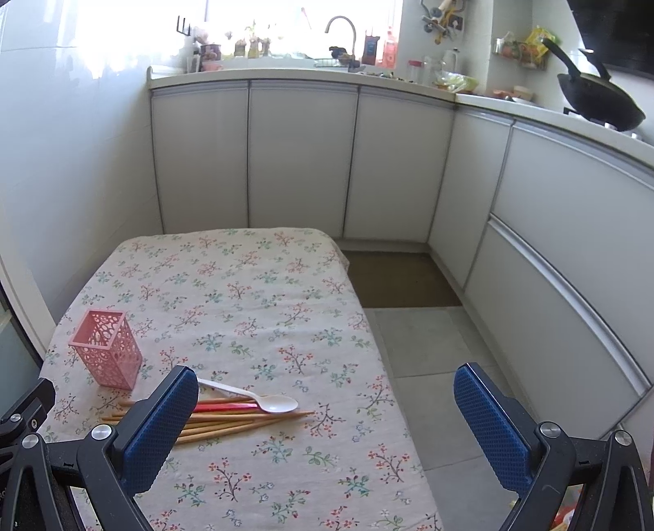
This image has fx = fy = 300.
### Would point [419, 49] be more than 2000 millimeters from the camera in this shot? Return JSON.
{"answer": false}

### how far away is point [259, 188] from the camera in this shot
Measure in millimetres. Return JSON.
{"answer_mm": 1139}

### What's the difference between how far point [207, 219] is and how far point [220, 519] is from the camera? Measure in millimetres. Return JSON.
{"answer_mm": 941}

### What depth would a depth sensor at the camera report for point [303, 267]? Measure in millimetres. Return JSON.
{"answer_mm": 681}

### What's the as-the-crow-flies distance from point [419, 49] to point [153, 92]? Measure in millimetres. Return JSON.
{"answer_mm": 1350}

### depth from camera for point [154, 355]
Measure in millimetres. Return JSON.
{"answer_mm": 424}

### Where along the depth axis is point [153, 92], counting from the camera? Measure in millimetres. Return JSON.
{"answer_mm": 856}

